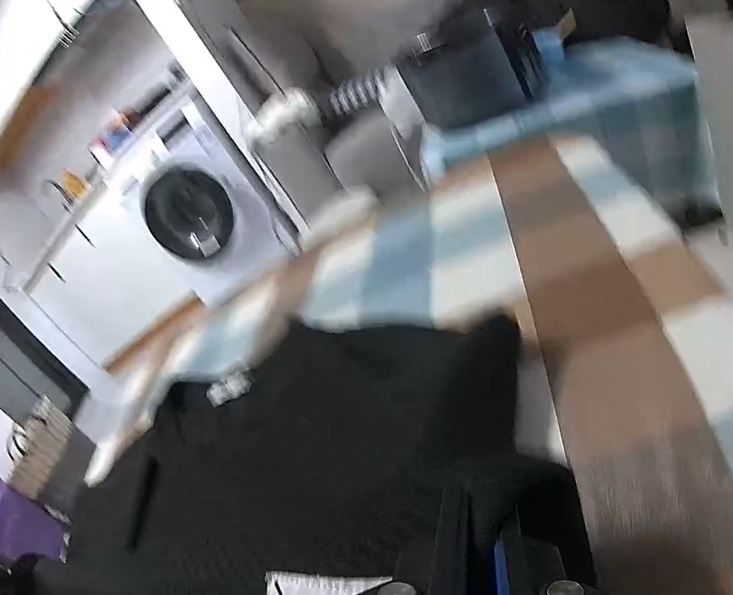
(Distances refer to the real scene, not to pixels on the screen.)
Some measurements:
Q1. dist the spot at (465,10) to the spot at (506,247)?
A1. 166 cm

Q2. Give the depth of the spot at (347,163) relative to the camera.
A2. 174 cm

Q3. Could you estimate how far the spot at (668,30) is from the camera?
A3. 120 cm

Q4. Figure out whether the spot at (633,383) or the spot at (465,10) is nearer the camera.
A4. The spot at (633,383)

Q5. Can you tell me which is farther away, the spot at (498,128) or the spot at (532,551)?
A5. The spot at (498,128)

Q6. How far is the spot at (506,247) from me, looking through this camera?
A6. 34 cm

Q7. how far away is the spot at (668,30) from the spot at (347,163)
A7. 131 cm

